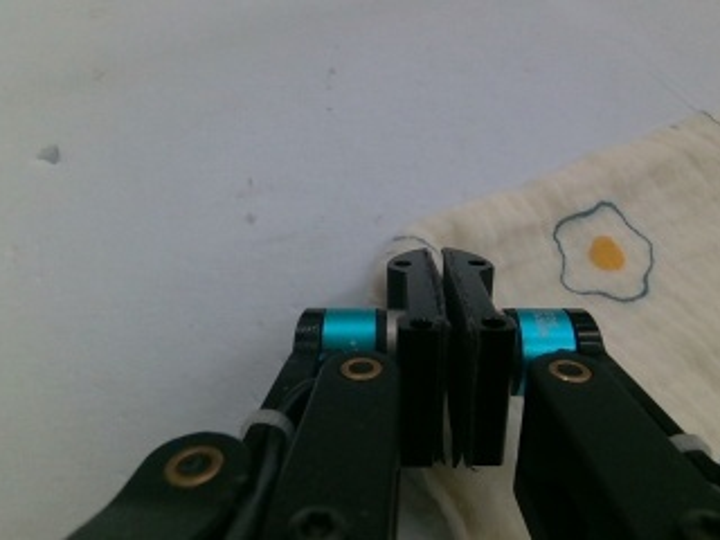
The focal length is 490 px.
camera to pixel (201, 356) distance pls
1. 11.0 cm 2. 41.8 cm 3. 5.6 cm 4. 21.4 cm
1.
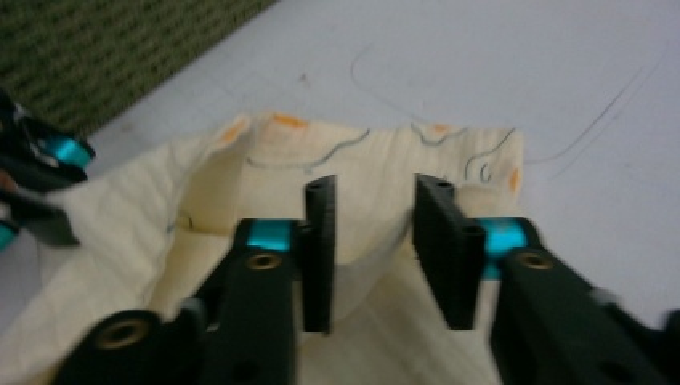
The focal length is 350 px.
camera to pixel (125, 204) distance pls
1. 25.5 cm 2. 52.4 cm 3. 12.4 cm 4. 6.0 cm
3.
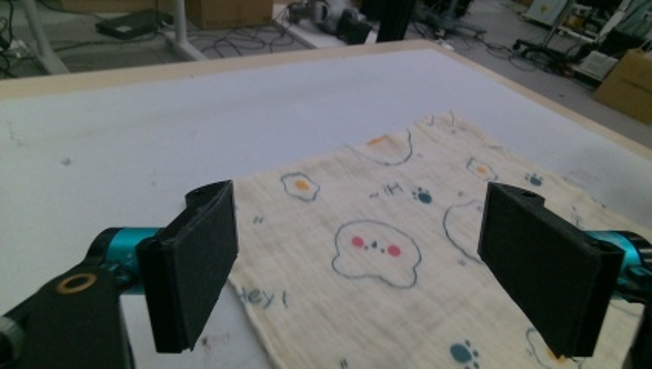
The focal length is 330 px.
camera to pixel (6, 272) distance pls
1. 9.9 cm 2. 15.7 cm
2.
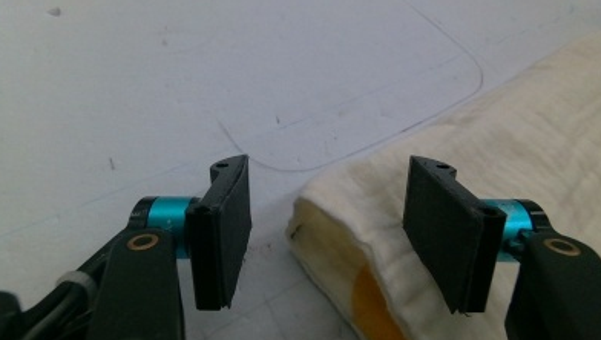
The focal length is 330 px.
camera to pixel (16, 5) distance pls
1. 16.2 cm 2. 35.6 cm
1.
